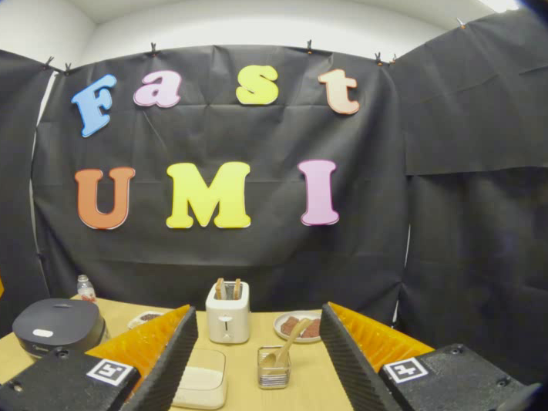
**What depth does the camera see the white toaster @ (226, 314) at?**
Estimated at 61.6 centimetres.

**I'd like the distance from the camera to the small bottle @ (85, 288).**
Its depth is about 61.5 centimetres.

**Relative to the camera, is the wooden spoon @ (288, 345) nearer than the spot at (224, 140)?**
yep

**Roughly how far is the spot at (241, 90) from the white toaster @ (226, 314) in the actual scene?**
About 105.5 centimetres apart.

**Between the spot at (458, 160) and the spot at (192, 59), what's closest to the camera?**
That would be the spot at (458, 160).

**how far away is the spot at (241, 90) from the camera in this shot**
The camera is 104.6 centimetres from the spot at (241, 90).

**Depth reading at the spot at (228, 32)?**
The spot at (228, 32) sits about 107.4 centimetres away.

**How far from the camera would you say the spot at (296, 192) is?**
About 102.8 centimetres.

